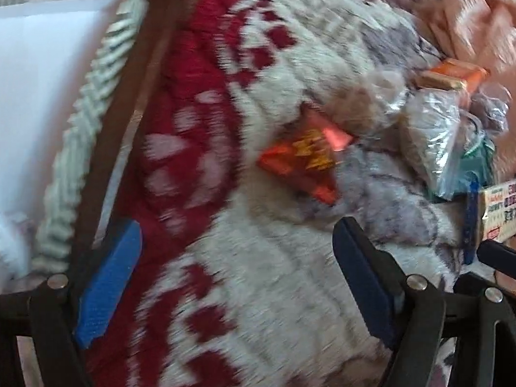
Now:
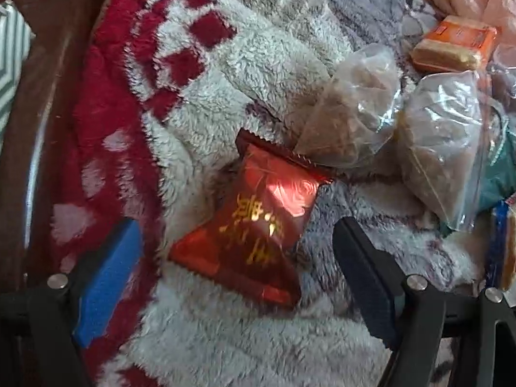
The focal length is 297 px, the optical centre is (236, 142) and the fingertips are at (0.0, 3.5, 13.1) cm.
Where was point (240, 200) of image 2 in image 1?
[306, 132]
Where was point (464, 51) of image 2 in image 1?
[454, 80]
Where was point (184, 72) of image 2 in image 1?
[260, 61]
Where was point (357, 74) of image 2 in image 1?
[376, 79]
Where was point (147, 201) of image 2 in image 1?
[230, 137]
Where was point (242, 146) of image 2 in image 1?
[303, 109]
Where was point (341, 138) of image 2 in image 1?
[364, 115]
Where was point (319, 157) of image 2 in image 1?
[349, 125]
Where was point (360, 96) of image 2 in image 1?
[377, 91]
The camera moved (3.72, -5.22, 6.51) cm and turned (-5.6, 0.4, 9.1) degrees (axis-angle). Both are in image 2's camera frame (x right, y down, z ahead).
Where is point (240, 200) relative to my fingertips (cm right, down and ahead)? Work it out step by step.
Same point in image 1: (306, 132)
Lens distortion: small
Corrected for the turn = (306, 132) rotated by (5.6, -0.4, -9.1) degrees = (300, 92)
Parallax in y = 92 - 200 = -108 px
Pixels from centre = 92 - 142 = -50 px
Depth = (focal length * move down - pixels from centre * move ahead) / parallax = (297 * (-5.22) - (-50) * 6.51) / (-108) = (-1550.34 - (-325.5)) / (-108) = -1224.84 / (-108) = 11.3 cm
Right of the camera = (x - centre x) * depth / focal length = (240 - 236) * 11.3 / 297 = 0.2 cm
Down from the camera = (y - centre y) * depth / focal length = (200 - 142) * 11.3 / 297 = 2.2 cm
From the fingertips = (right, down, depth) - fingertips = (0.2, 2.2, 11.3) - (0.0, 3.5, 13.1) = (0.2, -1.3, -1.8) cm
Between the fingers? maybe
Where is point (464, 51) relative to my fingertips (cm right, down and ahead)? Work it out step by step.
Same point in image 1: (454, 80)
Lens distortion: too large to triangulate
Depth by eye ≈ 16.1 cm
Right of the camera ≈ 16.5 cm
Down from the camera ≈ -6.6 cm
From the fingertips = (right, down, depth) - fingertips = (16.5, -6.6, 16.1) - (0.0, 3.5, 13.1) = (16.5, -10.1, 3.0) cm
Between the fingers? no
